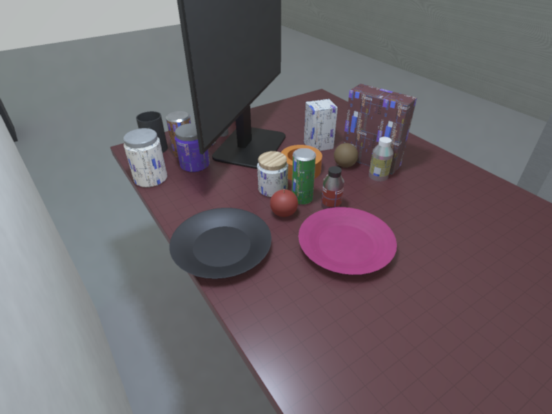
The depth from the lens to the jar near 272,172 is 91 centimeters.
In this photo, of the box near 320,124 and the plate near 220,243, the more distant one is the box.
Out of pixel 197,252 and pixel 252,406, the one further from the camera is pixel 252,406.
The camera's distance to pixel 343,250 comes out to 81 centimeters.
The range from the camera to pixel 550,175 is 169 centimeters.
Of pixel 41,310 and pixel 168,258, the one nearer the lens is pixel 41,310.
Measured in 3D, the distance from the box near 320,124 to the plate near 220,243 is 48 centimeters.
